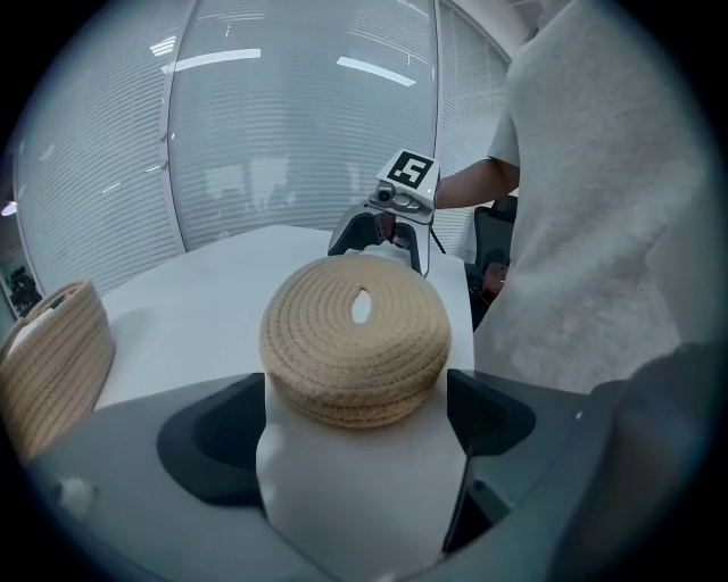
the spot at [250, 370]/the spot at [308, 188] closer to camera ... the spot at [250, 370]
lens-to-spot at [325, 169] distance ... 21.4 in
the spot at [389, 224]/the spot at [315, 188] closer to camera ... the spot at [389, 224]
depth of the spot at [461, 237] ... 46.1 in
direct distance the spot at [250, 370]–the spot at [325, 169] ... 26.2 in
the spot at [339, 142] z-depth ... 20.1 in
